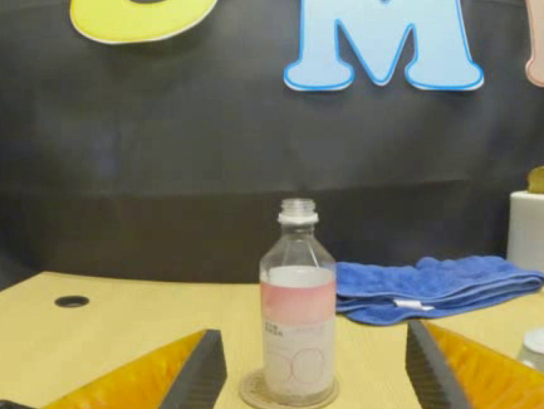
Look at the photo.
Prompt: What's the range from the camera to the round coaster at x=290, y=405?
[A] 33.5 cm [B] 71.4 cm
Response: [A] 33.5 cm

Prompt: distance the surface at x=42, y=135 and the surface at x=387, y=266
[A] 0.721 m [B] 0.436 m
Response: [A] 0.721 m

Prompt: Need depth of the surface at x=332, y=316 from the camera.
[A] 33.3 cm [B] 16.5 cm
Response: [A] 33.3 cm

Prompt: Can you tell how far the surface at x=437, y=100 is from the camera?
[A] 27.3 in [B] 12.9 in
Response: [A] 27.3 in

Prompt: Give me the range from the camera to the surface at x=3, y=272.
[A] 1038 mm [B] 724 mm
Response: [B] 724 mm

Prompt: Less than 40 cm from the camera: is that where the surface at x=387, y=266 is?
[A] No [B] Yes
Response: [A] No

